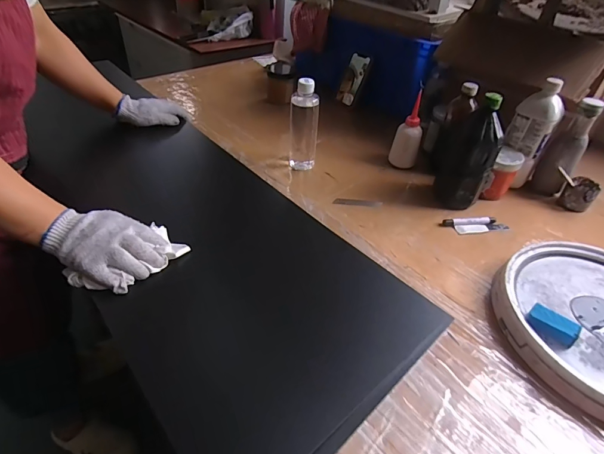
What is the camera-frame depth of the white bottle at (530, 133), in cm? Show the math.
Edges: (560, 98), (510, 187)
True size across the line of sight ≈ 21.2 cm
Size in the image = √((560 - 510)² + (187 - 98)²) = 102 px
Focal length ≈ 360 px
Depth = focal length × true size / size in the image = 360 × 21.2 / 102 = 74.8 cm
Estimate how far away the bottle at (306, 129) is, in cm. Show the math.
Edges: (305, 77), (303, 171)
True size across the line of sight ≈ 20.0 cm
Size in the image = √((305 - 303)² + (171 - 77)²) = 94 px
Depth = focal length × true size / size in the image = 360 × 20.0 / 94 = 76.6 cm
